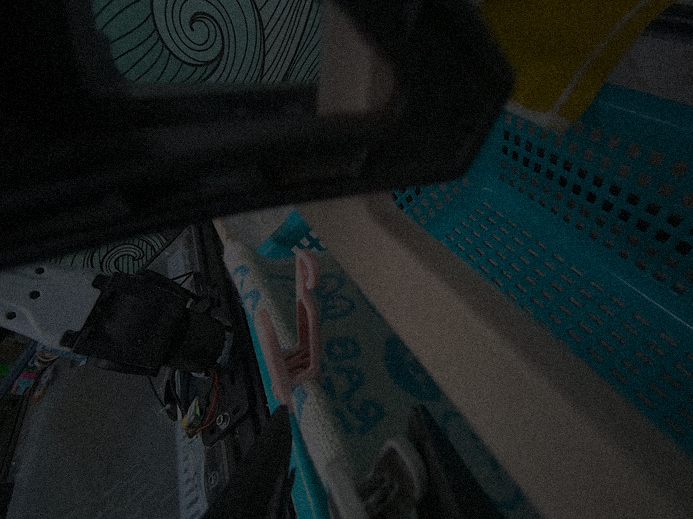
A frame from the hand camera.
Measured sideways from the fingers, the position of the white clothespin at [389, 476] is 1.1 cm right.
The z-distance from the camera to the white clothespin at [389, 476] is 7.3 cm.
